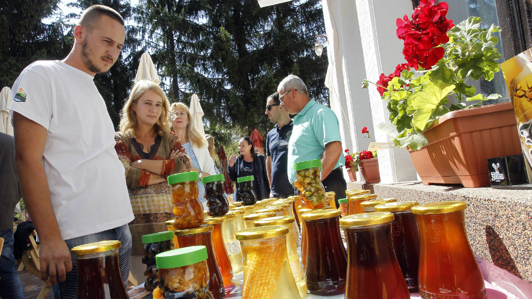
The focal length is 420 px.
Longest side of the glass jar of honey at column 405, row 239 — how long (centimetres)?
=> 17.6
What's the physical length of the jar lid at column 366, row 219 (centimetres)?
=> 8.6
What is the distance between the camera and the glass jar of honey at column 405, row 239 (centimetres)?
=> 81.1
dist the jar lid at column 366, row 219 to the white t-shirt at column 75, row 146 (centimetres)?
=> 98.7
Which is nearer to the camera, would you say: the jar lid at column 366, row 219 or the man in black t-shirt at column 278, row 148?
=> jar lid
